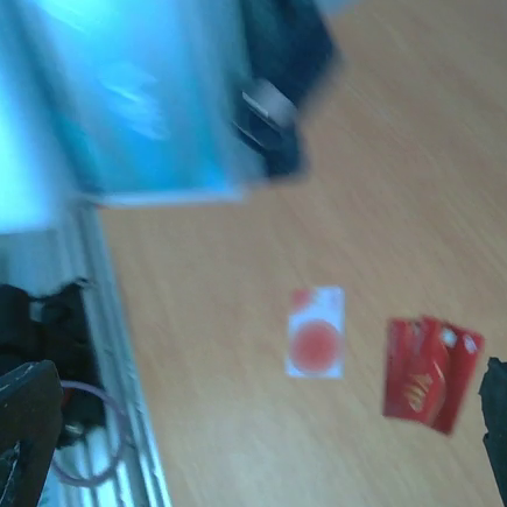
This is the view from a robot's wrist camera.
Prompt: how far sideways is the red card at [431, 353] from the tool tip
Give it in m.
Response: Right: 0.138 meters

Prompt: how far till the fingertips are even with the red card at [431, 353]
Give it in m.
Response: About 0.234 meters

